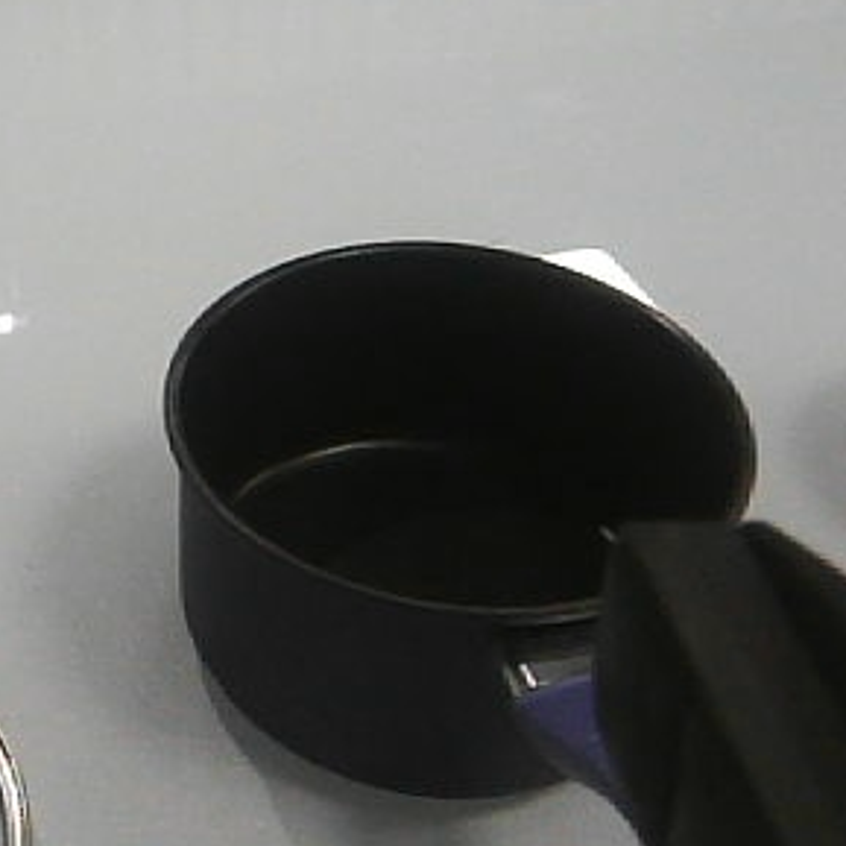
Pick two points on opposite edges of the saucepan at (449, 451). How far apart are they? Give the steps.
True size ≈ 17.4 cm
Edges: (309, 756), (538, 258)
Apparent size = √((538 − 309)² + (756 − 258)²) = 548 px
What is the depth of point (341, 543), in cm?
48.5
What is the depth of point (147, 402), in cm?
55.3
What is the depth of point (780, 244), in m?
0.657
